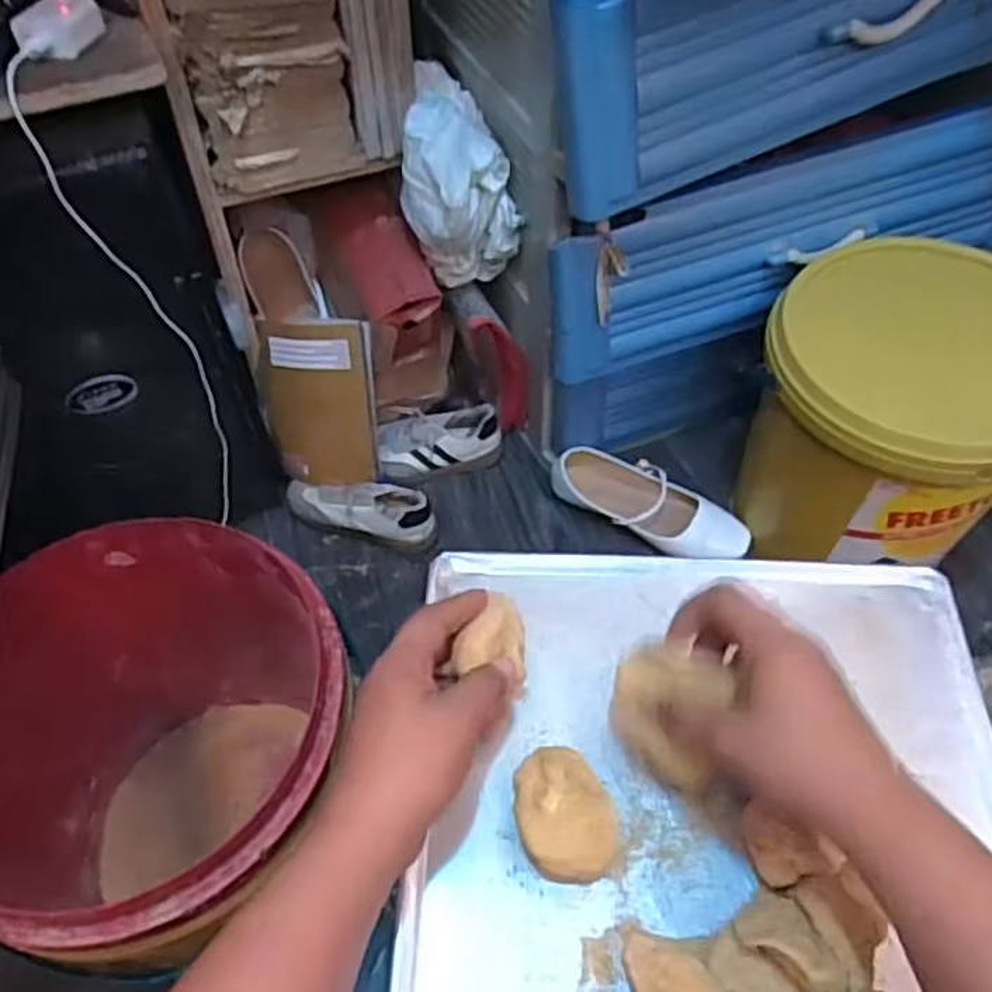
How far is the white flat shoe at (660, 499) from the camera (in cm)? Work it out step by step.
Opposite edges: (558, 456), (744, 555)
Actual size across the line of sight ≈ 25.8 cm
Apparent size = √((744 - 558)² + (555 - 456)²) = 211 px
Focal length ≈ 820 px
Depth = focal length · actual size / apparent size = 820 · 25.8 / 211 = 100.3 cm
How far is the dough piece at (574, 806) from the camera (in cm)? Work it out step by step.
Opposite edges: (566, 747), (566, 882)
Actual size across the line of sight ≈ 7.0 cm
Apparent size = 882 - 747 = 135 px
Depth = focal length · actual size / apparent size = 820 · 7.0 / 135 = 42.5 cm
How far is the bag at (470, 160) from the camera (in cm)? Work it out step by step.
Opposite edges: (423, 60), (480, 282)
Actual size across the line of sight ≈ 24.7 cm
Apparent size = √((480 - 423)² + (282 - 60)²) = 229 px
Depth = focal length · actual size / apparent size = 820 · 24.7 / 229 = 88.4 cm
